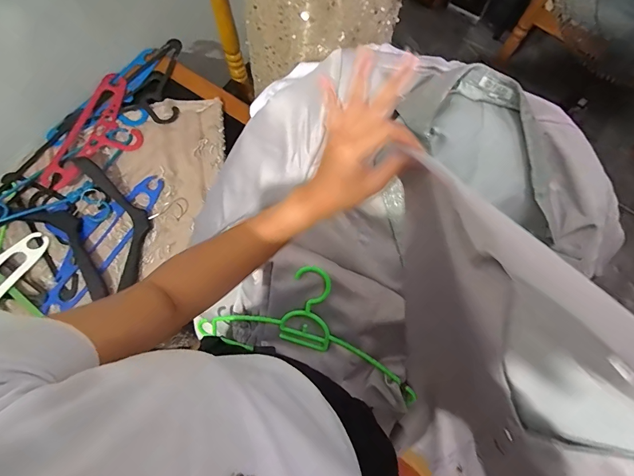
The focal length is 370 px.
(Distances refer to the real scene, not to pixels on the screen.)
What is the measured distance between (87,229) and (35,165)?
22.5 cm

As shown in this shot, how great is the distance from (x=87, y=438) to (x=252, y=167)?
479 millimetres

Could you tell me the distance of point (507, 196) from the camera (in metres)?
0.539

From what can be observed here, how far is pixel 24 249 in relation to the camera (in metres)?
0.831

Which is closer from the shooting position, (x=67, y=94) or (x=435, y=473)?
(x=435, y=473)

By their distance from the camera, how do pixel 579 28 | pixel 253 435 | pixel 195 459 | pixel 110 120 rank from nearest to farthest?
pixel 195 459
pixel 253 435
pixel 110 120
pixel 579 28

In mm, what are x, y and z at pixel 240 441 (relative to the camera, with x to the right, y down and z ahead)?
(-46, 120, 215)

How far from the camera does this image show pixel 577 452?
1.107 feet

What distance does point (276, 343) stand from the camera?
599mm

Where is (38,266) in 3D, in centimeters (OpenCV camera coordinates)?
(-64.5, 6.6, 83.2)

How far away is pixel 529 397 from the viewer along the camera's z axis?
37.2 cm

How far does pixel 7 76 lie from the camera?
994mm

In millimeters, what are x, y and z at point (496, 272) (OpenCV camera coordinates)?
(145, 28, 301)

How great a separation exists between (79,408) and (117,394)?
0.066 ft

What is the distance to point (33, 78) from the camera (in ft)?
3.417

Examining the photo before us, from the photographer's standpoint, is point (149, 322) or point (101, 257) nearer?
point (149, 322)

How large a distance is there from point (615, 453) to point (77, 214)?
102.6 centimetres

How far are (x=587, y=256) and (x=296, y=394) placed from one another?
49.0 cm

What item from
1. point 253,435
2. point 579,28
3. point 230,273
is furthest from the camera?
point 579,28

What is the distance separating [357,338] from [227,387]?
34.6cm

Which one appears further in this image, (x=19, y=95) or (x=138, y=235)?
(x=19, y=95)

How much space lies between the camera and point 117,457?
0.561 feet

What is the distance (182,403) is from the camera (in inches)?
8.26
